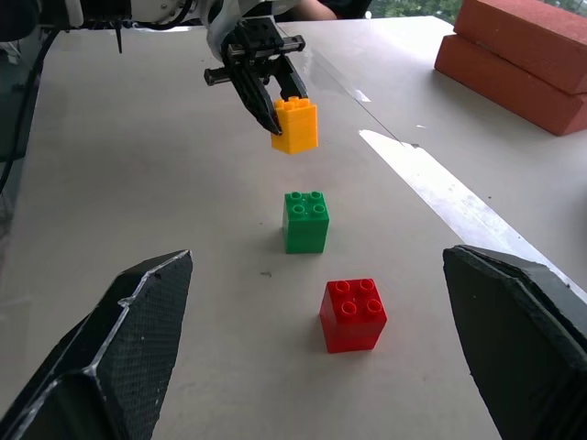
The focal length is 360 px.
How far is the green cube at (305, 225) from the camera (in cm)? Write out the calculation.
Real size ~ 4.6 cm
Edge pixels: (305, 193), (305, 252)
Size in the image = 252 - 193 = 59 px
Distance = focal length * real size / size in the image = 360 * 4.6 / 59 = 28.1 cm
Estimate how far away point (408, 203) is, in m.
0.340
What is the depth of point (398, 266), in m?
0.283
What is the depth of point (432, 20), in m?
0.784
